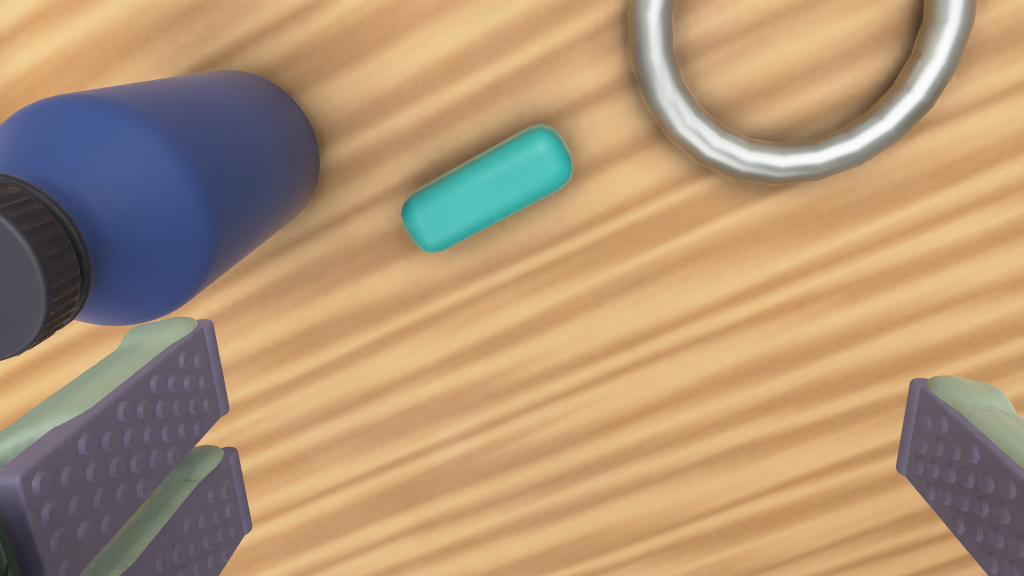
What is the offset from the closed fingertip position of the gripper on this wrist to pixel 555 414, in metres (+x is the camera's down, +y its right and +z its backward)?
(0.025, 0.008, -0.150)

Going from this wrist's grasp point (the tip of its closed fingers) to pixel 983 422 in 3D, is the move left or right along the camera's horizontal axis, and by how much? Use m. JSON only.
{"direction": "right", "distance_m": 0.062}

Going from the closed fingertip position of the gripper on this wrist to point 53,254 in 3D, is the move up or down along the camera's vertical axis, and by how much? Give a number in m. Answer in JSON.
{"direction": "up", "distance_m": 0.031}

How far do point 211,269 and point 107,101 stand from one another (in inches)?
1.70

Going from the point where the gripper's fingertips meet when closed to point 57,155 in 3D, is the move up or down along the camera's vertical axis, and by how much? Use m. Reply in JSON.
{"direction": "up", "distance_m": 0.052}

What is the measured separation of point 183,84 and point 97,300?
2.70 inches

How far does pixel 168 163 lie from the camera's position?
0.158 meters

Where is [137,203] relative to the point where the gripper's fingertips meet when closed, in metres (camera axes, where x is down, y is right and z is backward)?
(-0.043, -0.088, -0.022)

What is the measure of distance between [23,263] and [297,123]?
0.116 meters

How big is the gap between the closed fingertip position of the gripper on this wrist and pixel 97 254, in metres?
0.100

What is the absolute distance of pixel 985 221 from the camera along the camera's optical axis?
0.804ft

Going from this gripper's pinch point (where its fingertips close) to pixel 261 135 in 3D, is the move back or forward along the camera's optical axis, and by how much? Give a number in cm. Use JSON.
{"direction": "forward", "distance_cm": 7.2}

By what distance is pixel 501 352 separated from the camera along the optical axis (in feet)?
0.891

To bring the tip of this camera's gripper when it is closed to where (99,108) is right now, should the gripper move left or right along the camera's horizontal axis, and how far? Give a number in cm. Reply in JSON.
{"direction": "left", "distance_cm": 9.8}

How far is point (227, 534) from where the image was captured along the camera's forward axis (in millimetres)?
129

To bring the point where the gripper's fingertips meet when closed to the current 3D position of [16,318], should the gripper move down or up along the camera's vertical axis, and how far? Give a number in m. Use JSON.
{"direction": "up", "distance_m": 0.019}

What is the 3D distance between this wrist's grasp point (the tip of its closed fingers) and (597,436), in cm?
15.8

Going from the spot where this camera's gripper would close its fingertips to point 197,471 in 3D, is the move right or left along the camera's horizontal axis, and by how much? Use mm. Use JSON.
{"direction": "left", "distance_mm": 64}

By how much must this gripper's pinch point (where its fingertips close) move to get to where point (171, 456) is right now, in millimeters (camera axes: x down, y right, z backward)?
(1, -62, 18)

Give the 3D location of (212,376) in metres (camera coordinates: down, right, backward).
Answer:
(0.016, -0.053, -0.126)
